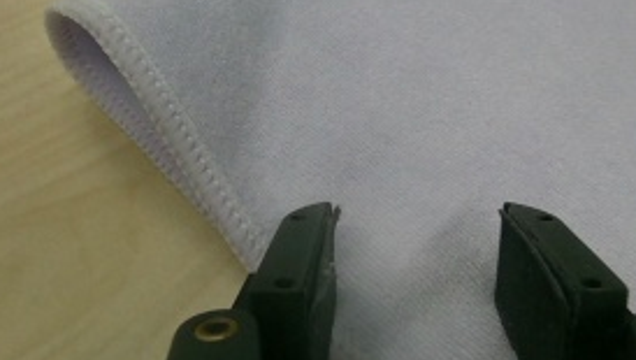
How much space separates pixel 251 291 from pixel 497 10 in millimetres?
138

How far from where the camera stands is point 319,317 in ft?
0.246

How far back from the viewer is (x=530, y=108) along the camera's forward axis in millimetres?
141

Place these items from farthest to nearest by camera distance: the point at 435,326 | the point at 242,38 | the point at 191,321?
the point at 242,38 → the point at 435,326 → the point at 191,321

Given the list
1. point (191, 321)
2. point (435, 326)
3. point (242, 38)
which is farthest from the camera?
point (242, 38)

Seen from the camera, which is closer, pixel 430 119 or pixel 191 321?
pixel 191 321

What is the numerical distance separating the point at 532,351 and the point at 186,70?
8.9cm

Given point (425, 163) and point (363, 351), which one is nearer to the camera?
point (363, 351)

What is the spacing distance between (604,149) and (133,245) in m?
0.127

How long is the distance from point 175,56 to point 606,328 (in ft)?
0.318

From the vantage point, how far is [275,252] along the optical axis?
0.081 metres

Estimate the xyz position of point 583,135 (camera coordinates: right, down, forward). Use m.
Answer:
(0.075, -0.013, 0.136)

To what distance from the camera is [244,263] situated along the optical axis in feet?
0.331

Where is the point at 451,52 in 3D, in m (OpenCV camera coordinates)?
(0.041, -0.039, 0.152)

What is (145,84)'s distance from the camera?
0.348ft

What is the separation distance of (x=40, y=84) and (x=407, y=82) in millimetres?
103

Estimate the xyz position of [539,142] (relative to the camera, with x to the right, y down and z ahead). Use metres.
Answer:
(0.060, -0.010, 0.132)

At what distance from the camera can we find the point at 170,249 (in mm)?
125

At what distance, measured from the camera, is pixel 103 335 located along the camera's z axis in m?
0.114

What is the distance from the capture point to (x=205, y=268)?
0.370 feet

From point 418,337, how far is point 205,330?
0.043 m

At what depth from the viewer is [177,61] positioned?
0.113 metres
